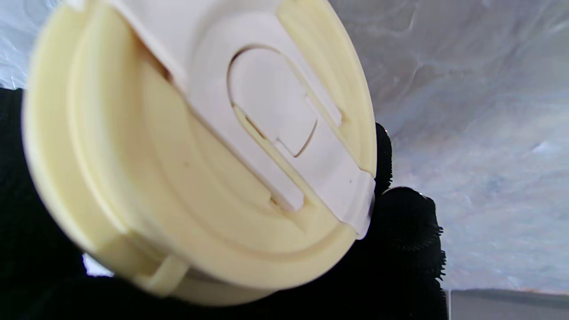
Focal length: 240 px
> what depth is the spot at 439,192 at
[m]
about 0.195 m
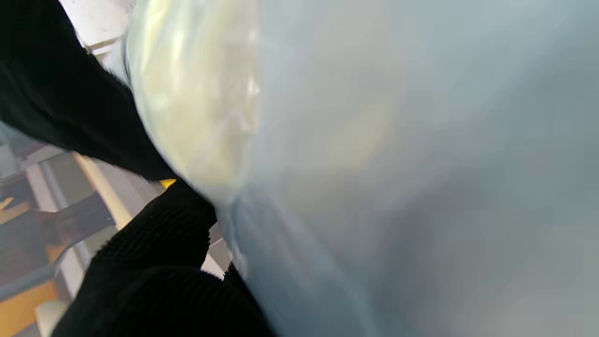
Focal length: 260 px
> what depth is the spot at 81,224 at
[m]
about 0.494 m
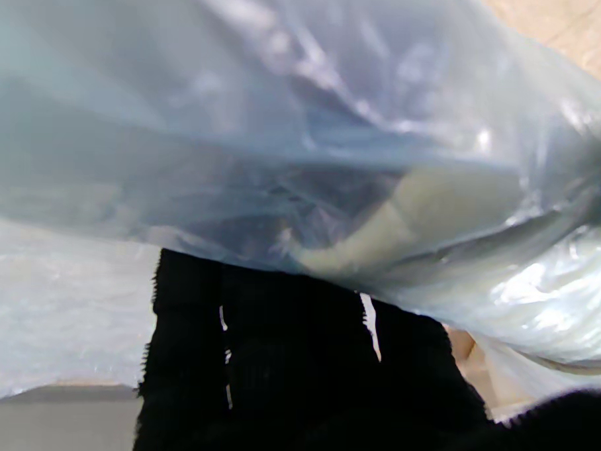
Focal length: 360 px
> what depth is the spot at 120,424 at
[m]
about 0.407 m
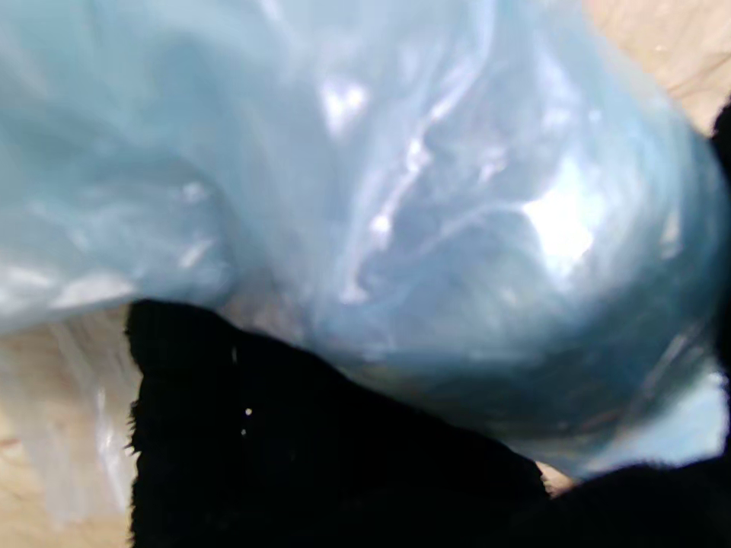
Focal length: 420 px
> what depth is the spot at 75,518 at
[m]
about 0.197 m
